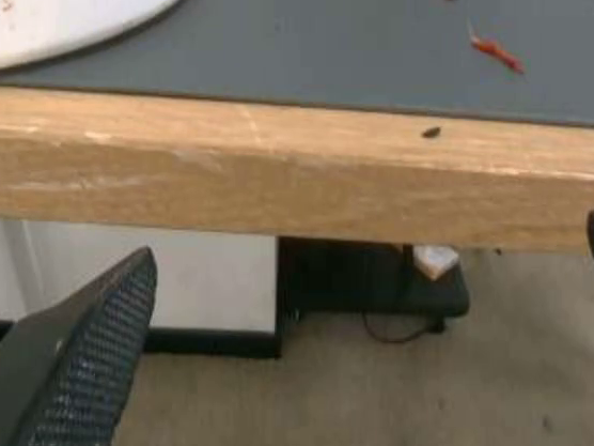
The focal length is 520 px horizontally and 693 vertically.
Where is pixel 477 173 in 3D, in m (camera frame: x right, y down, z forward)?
(0.051, -0.010, 0.143)

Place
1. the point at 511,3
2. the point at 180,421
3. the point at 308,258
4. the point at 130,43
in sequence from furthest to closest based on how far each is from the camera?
the point at 308,258
the point at 180,421
the point at 511,3
the point at 130,43

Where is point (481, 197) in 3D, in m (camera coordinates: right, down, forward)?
(0.053, -0.006, 0.146)

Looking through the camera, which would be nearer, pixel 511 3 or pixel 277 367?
pixel 511 3

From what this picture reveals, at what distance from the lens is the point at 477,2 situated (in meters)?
0.236

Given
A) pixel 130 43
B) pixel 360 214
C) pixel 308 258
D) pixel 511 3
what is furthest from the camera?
pixel 308 258

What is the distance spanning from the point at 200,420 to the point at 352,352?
13.34 inches

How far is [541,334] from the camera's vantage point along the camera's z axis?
47.46 inches

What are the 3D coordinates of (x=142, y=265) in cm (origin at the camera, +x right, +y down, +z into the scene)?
(-3.3, 0.7, 11.4)

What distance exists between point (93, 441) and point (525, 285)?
1.380m

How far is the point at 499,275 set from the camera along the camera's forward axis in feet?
4.388

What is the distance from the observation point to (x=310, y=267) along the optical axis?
3.905 ft

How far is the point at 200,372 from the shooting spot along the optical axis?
3.574 feet

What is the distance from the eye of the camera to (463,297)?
116.8cm

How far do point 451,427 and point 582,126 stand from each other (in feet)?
3.111

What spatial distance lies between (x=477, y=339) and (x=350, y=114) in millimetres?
1124

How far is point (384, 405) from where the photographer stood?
41.48 inches

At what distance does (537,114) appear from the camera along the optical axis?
0.535 feet

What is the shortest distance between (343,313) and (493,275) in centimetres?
42.4

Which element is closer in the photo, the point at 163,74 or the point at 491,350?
the point at 163,74

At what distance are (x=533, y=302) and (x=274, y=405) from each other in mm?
691

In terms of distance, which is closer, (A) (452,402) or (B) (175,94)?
(B) (175,94)

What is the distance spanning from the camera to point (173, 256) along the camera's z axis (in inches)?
40.37
